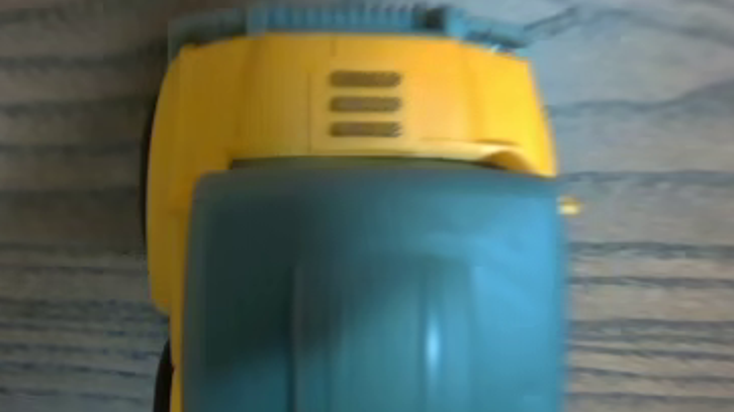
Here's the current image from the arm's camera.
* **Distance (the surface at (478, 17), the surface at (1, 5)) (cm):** 9
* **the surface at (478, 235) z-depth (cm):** 6
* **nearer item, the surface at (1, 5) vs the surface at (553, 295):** surface at (553, 295)
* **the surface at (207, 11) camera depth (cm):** 12
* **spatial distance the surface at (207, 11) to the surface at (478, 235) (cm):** 8
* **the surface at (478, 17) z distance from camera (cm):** 13
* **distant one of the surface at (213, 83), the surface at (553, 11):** surface at (553, 11)
